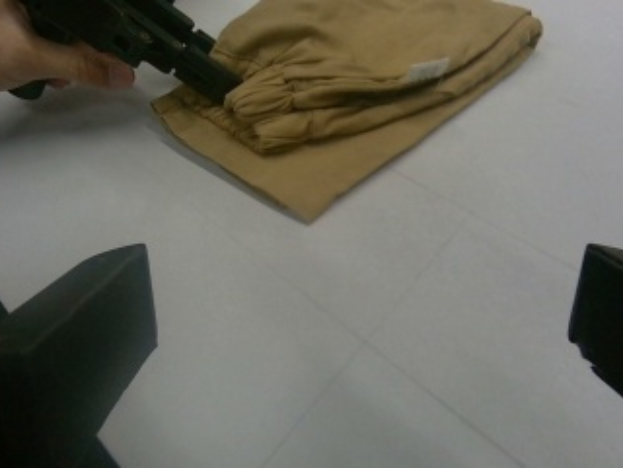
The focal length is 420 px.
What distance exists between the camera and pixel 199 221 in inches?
9.79

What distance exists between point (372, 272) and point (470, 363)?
0.063m

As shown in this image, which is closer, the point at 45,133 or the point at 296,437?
the point at 296,437

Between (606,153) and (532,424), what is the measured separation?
0.534 ft

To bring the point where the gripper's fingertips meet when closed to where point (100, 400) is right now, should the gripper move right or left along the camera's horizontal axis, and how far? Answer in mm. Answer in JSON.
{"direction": "left", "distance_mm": 48}

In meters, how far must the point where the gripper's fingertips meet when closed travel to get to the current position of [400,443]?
0.102

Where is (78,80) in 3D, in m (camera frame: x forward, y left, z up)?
(0.268, 0.146, 0.096)

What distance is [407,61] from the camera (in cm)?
28.2

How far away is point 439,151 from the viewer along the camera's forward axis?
254 millimetres

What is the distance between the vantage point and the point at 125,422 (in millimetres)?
191

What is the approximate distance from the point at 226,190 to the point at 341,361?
0.412ft

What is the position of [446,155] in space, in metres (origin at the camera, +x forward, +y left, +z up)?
(0.252, -0.081, 0.047)

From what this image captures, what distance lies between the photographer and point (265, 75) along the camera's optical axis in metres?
0.257

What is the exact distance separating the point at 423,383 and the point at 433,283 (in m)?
0.049

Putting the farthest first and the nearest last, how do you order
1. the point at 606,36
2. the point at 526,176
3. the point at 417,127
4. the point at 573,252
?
the point at 606,36
the point at 417,127
the point at 526,176
the point at 573,252

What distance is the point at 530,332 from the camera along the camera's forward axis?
189mm

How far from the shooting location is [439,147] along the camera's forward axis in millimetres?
256

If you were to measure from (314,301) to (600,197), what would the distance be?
0.163 metres

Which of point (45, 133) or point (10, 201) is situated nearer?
point (10, 201)

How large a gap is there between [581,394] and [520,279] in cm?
5.5

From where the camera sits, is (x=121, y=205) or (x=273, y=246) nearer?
(x=273, y=246)

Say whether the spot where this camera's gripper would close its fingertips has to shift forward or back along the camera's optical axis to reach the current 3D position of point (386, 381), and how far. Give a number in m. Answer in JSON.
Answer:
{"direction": "forward", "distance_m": 0.074}

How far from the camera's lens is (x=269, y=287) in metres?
0.219

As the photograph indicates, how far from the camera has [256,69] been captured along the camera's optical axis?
0.276m

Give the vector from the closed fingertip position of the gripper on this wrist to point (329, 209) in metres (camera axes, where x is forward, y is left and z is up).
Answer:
(0.129, 0.001, 0.020)

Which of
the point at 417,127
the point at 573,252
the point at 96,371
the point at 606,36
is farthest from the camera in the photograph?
the point at 606,36

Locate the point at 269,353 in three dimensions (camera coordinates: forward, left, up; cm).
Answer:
(20.0, 2.0, -5.6)
